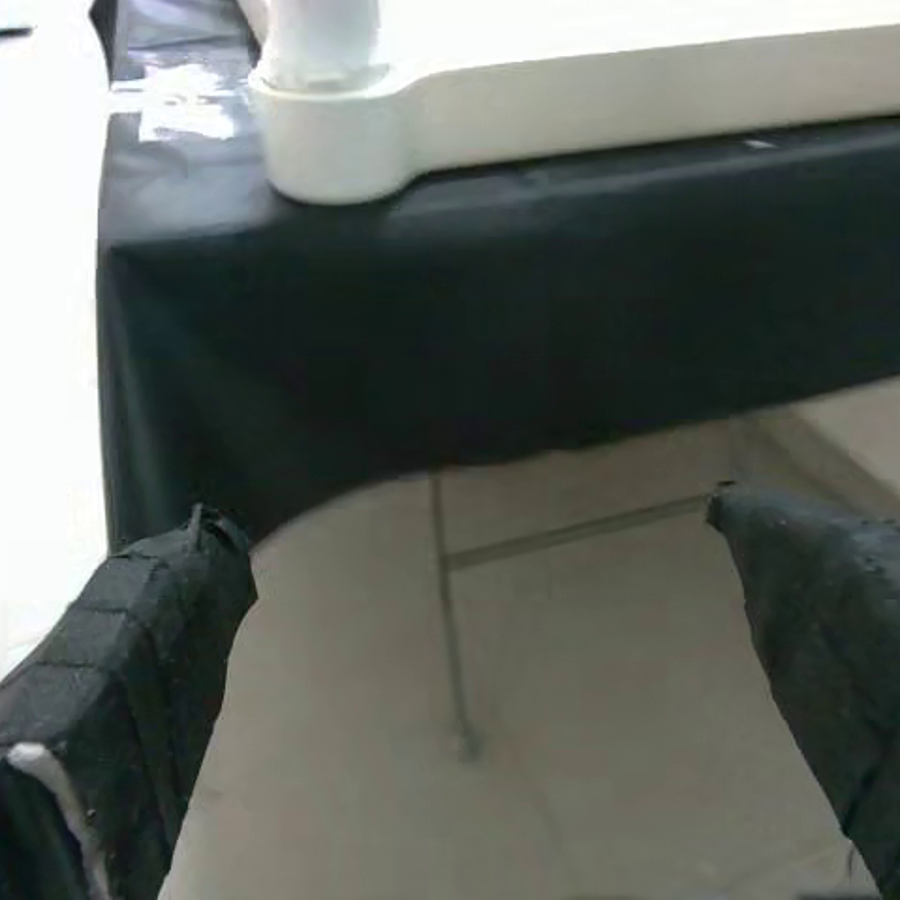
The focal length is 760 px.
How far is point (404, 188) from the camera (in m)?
0.288
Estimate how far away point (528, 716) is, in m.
0.884
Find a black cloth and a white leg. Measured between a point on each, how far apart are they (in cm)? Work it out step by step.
Black cloth: pixel (301, 354), depth ≈ 28.5 cm
White leg: pixel (322, 40), depth ≈ 24.1 cm
Difference across the image ≈ 9.6 cm
Depth difference = 28.5 − 24.1 = 4.4 cm
Straight-line distance = √(difference across the image² + depth difference²) = √(9.6² + 4.4²) = 10.6 cm
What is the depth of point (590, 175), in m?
0.301
